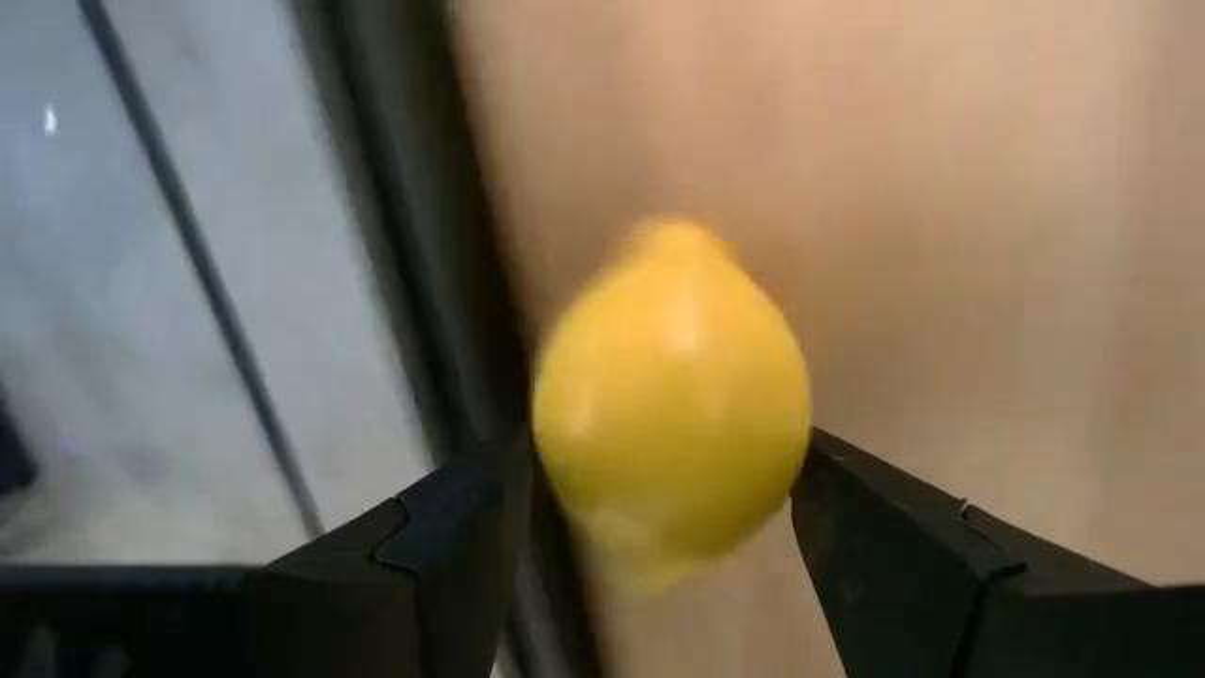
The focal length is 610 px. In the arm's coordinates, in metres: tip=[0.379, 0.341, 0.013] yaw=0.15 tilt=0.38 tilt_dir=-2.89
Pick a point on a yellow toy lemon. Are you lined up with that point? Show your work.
Yellow toy lemon: at (673, 407)
Where the gripper would land: (664, 450)
Offset right in the image ~ 0.008 m
Offset up in the image ~ 0.021 m
Image right, in the arm's axes = (cos(yaw), sin(yaw)) = (cos(0.15), sin(0.15)) = (0.989, 0.149)
Image up, in the arm's axes = (-sin(yaw), cos(yaw)) = (-0.149, 0.989)
Move = offset right * image right + offset up * image up = 0.008 * (0.989, 0.149) + 0.021 * (-0.149, 0.989) = (0.005, 0.022) m
Target = tip + move = (0.379, 0.341) + (0.005, 0.022) = (0.384, 0.363) m
Length of the move = sqrt(0.005**2 + 0.022**2) = 0.023 m
Lined up (within 0.02 m)? 0.023 >= 0.02, so no
